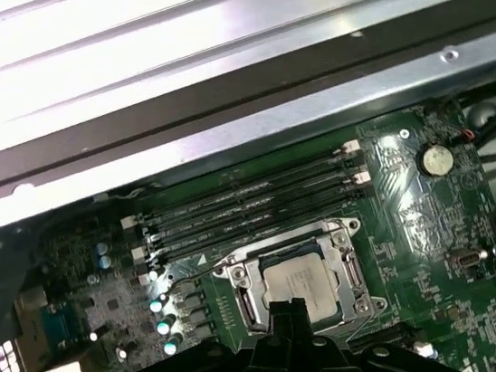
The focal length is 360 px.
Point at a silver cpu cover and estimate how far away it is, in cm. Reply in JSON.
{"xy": [307, 262], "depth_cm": 23.0}
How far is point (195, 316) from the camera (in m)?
0.23
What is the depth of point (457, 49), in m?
0.09
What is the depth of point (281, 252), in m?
0.23
